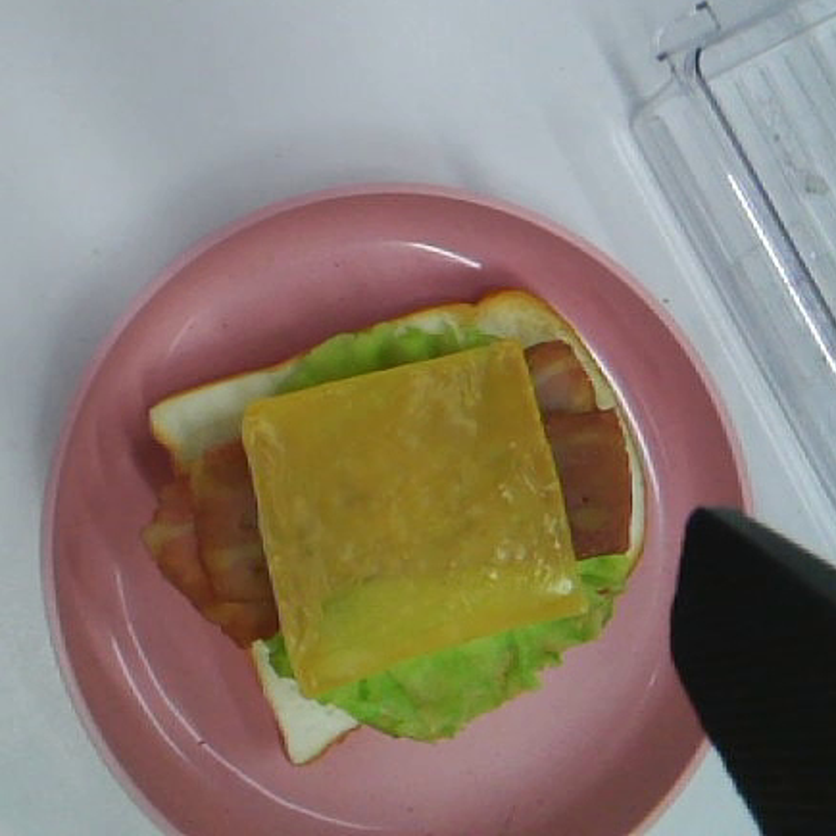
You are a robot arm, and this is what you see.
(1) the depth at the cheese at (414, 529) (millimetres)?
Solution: 267 millimetres.
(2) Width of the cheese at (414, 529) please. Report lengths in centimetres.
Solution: 8 centimetres.
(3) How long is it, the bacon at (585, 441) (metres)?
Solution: 0.04 metres.
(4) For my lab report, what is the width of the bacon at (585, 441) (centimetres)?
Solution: 2 centimetres.
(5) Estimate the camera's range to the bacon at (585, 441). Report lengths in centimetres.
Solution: 28 centimetres.
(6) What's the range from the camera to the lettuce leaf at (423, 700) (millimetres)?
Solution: 270 millimetres.
